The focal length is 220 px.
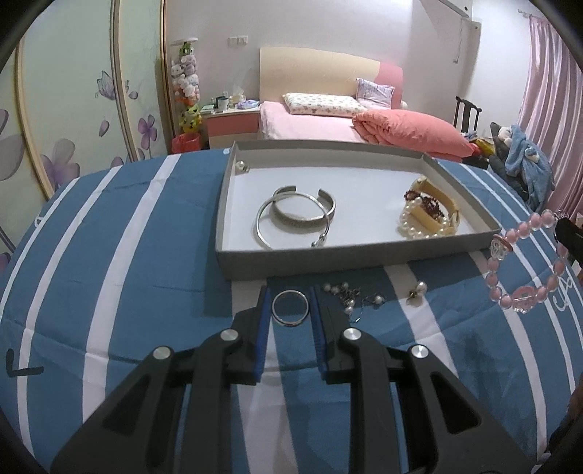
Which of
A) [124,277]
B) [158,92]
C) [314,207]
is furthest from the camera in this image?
[158,92]

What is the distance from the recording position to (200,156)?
0.327m

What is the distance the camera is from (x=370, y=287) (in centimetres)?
17.1

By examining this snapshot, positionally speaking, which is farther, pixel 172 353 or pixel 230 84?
pixel 230 84

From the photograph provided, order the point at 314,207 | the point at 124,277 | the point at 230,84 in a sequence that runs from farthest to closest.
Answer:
the point at 230,84 → the point at 314,207 → the point at 124,277

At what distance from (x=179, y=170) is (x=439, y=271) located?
35.8 cm

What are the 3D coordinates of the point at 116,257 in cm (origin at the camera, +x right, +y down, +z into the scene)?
(-17.6, 2.0, 17.5)

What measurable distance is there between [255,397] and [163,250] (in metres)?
0.152

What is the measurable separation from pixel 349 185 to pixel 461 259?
168 mm

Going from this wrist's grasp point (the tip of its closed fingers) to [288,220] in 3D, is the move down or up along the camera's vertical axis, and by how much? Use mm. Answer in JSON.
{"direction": "up", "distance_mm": 51}

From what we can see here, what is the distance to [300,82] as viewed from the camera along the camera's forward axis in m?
1.676

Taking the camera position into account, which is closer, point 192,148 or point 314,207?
point 314,207

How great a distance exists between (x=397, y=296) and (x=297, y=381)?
0.104m

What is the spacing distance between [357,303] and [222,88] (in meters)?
2.163

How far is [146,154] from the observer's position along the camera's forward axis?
4.313 ft

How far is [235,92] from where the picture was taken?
1.702 meters

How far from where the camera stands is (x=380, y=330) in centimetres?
14.4

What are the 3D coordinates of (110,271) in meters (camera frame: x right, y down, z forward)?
(-0.174, 0.033, 0.162)

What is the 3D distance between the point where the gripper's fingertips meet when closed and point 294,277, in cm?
4.5

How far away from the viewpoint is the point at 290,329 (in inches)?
5.71

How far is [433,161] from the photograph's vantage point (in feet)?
1.017

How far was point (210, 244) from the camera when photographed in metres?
0.196

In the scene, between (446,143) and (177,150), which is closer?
(446,143)

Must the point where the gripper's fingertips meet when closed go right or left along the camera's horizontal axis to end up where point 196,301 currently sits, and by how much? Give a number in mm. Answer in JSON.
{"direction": "left", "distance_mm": 71}

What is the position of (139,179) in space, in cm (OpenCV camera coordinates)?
(-23.2, -8.8, 27.7)

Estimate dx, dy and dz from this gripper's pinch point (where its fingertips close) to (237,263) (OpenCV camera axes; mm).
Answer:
(-37, -17, 23)

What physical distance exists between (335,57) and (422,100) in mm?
1203
